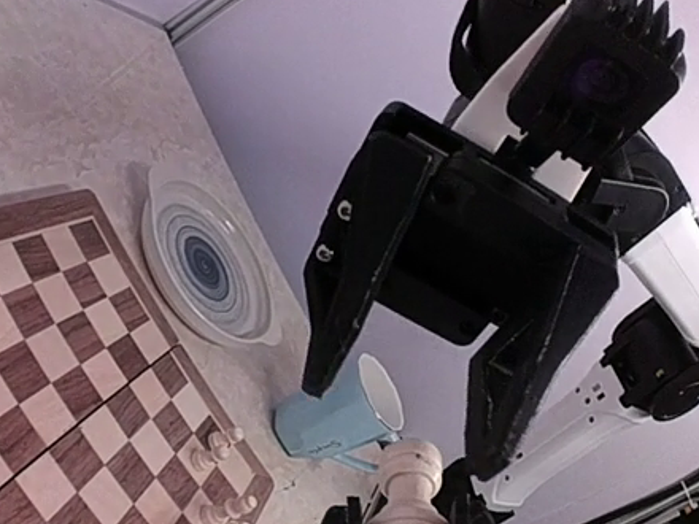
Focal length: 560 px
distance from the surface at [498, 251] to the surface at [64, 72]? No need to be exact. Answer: Around 19 in.
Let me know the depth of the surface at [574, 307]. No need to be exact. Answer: Around 6 in.
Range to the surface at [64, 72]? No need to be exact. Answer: Around 19 in.
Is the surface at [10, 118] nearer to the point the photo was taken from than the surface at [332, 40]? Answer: Yep.
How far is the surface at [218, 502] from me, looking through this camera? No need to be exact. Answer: Around 15 in.
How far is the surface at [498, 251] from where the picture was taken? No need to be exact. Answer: Around 7 in.
